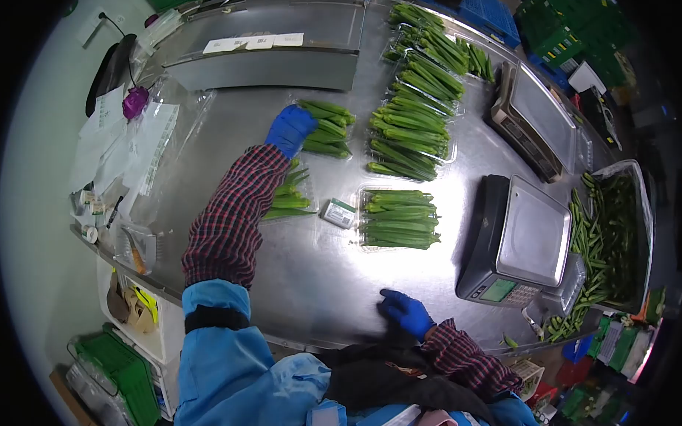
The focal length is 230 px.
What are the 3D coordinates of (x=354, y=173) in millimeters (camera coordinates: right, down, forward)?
(32, -91, 520)

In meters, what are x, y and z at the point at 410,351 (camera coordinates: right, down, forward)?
(0.139, 0.280, 0.382)

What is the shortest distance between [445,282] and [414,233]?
0.622ft

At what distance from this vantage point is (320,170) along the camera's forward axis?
0.509 m

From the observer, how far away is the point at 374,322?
19.95 inches

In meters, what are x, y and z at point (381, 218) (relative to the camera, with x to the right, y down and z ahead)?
(0.081, 0.012, 0.454)

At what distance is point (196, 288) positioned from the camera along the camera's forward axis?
0.208 m

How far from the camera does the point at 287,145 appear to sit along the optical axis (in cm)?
39.3

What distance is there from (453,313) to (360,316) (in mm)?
252

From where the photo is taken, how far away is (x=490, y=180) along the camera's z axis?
1.612ft

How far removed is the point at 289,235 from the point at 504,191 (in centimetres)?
52.8

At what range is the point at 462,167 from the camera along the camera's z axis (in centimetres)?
52.3

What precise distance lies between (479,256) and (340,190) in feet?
1.213

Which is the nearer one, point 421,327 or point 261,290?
point 421,327

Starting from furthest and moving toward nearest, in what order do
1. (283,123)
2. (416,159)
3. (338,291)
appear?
(338,291) → (416,159) → (283,123)

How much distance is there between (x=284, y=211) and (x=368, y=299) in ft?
0.915

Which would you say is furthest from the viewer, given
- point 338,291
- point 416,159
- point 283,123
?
point 338,291

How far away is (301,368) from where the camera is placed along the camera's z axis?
9.65 inches

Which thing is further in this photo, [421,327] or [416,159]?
[416,159]

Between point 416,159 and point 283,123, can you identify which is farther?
point 416,159

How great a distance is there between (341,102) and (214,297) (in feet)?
1.642

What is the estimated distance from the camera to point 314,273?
0.502m

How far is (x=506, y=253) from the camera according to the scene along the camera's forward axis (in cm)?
41.7
